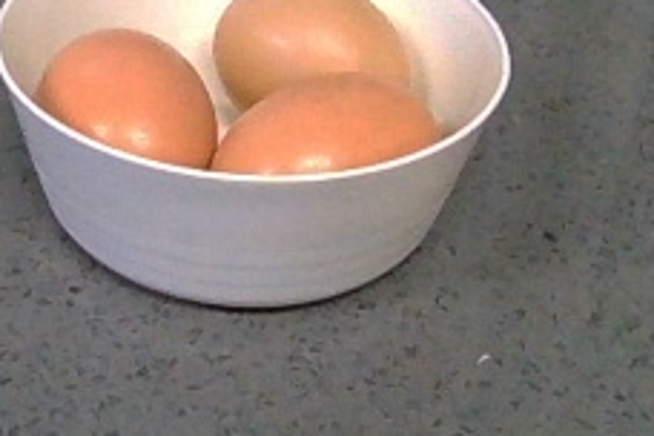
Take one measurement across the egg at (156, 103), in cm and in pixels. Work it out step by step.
True size ~ 4.2 cm
Edges: (59, 55), (216, 133)
Apparent size = sqrt((216 - 59)**2 + (133 - 55)**2) = 175 px
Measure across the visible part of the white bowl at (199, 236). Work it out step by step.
True size ~ 10.4 cm
Edges: (18, 114), (489, 114)
Apparent size = 489 - 18 = 471 px
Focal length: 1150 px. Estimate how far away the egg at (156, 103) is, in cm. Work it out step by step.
Distance = focal length * true size / apparent size = 1150 * 4.2 / 175 = 27.6 cm
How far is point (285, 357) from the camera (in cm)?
24.0
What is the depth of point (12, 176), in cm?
29.4
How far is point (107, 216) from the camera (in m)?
0.240
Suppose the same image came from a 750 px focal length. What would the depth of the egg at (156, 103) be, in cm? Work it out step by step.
Distance = focal length * true size / apparent size = 750 * 4.2 / 175 = 18.0 cm
